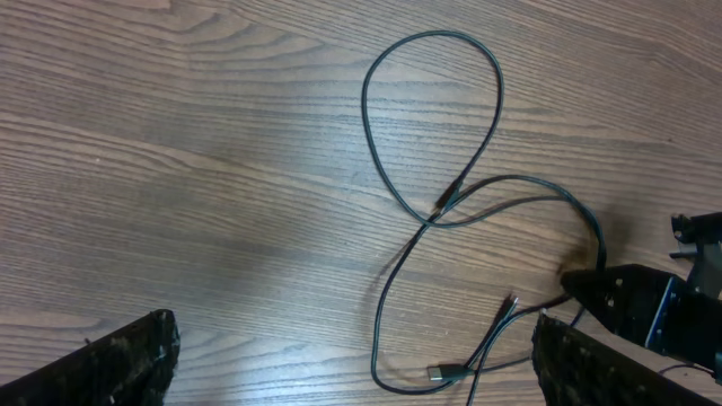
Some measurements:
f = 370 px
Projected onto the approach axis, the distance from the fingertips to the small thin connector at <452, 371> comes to 21 cm.
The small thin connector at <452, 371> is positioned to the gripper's right.
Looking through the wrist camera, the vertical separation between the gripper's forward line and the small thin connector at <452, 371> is 27 cm down.
